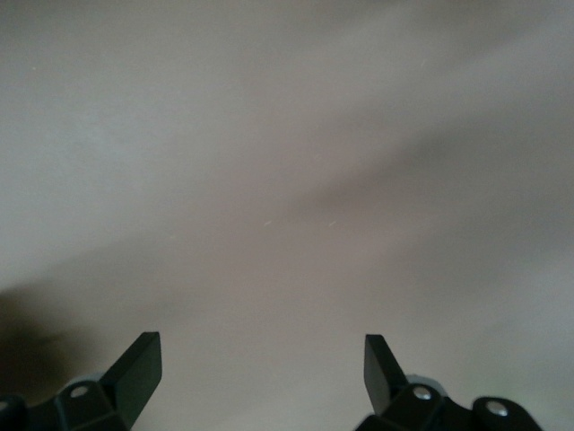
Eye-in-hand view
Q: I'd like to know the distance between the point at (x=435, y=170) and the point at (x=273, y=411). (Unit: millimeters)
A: ~461 mm
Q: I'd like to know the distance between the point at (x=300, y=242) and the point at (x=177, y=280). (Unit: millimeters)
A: ~184 mm
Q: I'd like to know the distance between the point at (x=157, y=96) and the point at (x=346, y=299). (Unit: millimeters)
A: ~379 mm
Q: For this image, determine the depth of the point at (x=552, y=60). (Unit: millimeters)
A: ~434 mm
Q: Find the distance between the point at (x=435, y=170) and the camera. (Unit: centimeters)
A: ~46.8 cm
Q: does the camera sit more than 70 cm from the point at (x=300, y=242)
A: no
